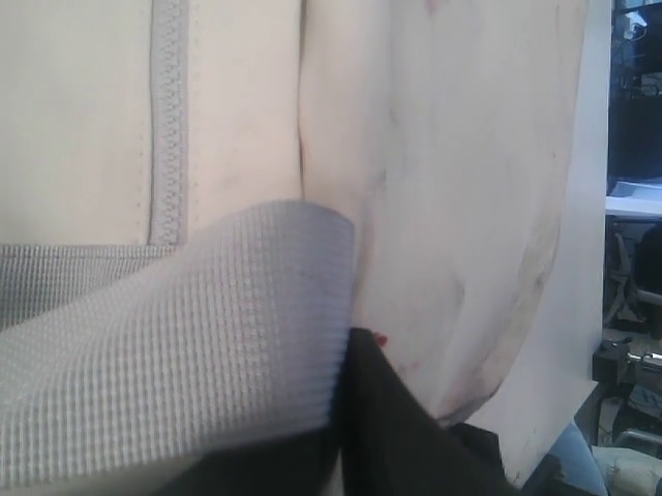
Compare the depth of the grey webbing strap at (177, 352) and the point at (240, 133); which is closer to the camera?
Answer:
Should be the grey webbing strap at (177, 352).
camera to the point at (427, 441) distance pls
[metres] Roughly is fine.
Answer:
I'd say 0.07 m.
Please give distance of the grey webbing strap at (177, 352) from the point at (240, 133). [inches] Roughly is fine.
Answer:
My estimate is 4 in.
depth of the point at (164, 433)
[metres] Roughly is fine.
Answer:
Maybe 0.08 m.
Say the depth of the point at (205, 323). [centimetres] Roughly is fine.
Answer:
Its depth is about 9 cm.
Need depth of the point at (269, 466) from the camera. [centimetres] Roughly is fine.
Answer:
Roughly 7 cm.
